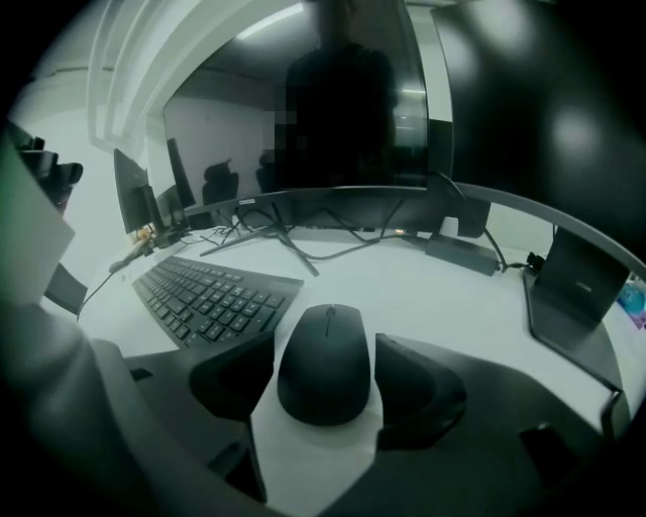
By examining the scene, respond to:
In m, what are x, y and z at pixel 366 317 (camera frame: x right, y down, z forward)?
(0.045, 0.062, 0.152)

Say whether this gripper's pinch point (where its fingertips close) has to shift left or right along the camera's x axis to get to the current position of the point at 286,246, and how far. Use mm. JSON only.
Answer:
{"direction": "left", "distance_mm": 75}

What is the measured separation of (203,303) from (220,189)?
0.253 m

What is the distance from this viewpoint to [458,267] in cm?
20.9

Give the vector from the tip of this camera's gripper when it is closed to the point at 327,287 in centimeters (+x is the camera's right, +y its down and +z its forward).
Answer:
(1.2, -1.5, 9.4)

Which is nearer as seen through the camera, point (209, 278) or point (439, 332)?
point (439, 332)

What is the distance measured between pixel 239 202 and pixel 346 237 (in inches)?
9.66

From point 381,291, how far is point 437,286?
0.082 meters

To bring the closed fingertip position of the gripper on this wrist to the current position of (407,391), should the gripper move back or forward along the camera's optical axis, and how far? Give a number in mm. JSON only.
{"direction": "back", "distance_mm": 59}

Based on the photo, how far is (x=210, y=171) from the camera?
0.265 m

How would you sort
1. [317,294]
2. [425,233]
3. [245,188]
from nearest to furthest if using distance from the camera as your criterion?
[317,294]
[245,188]
[425,233]

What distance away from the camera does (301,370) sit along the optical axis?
81mm

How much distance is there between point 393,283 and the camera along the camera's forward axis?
0.196 meters

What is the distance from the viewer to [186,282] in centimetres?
20.0

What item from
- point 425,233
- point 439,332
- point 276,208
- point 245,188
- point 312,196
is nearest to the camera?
point 439,332

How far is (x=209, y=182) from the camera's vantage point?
281 millimetres

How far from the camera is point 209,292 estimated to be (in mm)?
177

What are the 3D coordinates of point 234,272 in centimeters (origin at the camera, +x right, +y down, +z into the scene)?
(-13.9, 2.1, 21.8)

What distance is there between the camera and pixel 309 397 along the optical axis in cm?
7.0

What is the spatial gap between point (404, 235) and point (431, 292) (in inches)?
6.08

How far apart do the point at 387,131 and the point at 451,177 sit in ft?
0.352

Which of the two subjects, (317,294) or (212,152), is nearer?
(317,294)

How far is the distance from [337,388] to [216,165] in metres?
0.402

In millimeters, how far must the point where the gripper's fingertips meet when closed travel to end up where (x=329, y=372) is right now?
32

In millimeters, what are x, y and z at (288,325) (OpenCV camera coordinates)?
(-37, 68, 147)

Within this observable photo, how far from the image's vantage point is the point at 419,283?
18.9 centimetres
